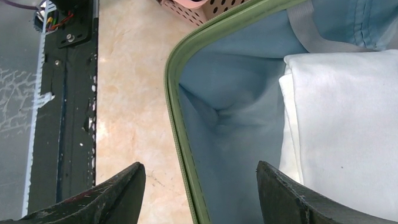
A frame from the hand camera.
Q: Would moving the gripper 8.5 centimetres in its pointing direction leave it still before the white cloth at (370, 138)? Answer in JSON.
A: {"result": false}
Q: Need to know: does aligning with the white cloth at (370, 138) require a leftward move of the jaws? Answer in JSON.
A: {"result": false}
